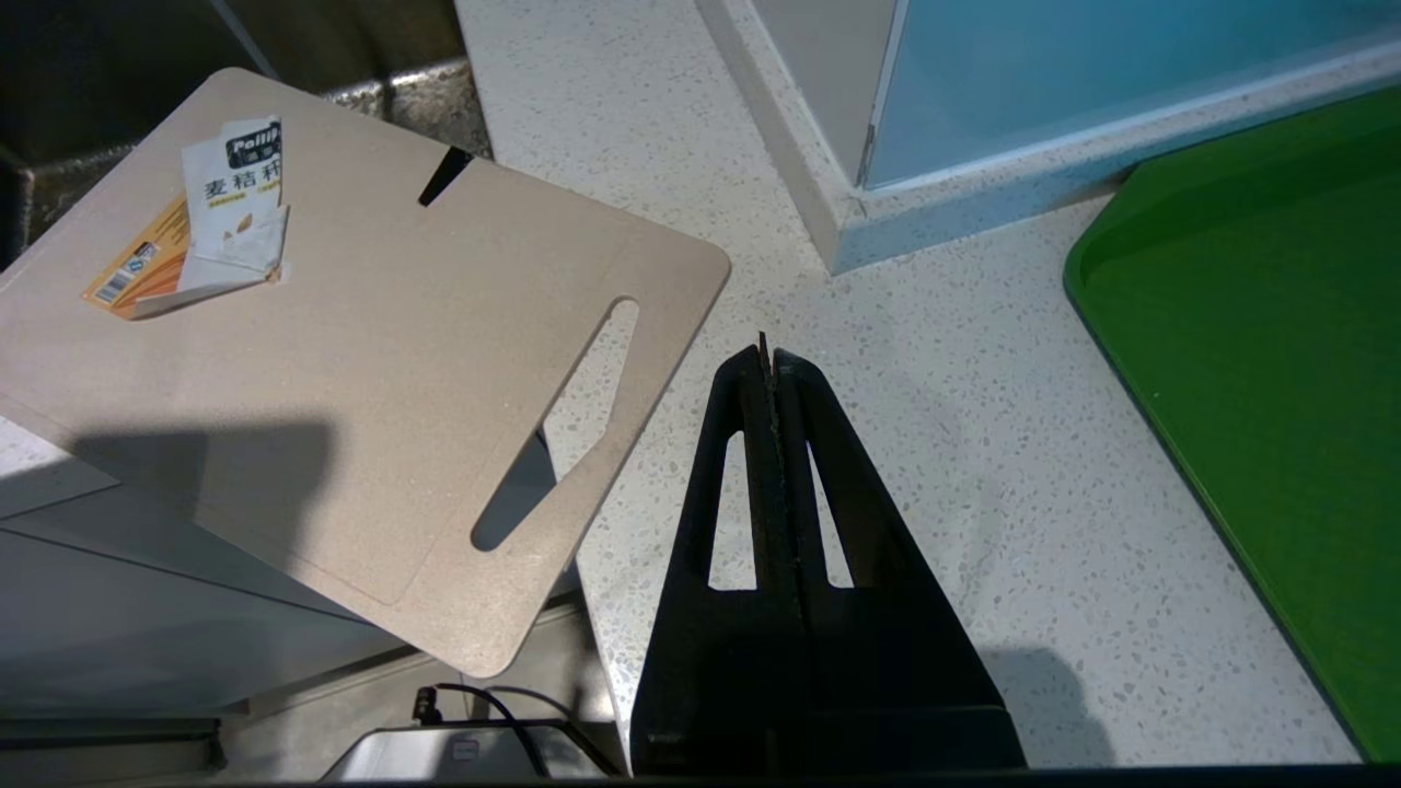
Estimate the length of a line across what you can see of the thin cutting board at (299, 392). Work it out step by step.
Real span ≈ 24.8 cm
Edges: (220, 535), (438, 143)
Apparent span = √((438 − 220)² + (535 − 143)²) = 449 px
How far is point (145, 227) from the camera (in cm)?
40.9
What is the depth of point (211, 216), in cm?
41.0
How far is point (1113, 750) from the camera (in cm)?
27.4
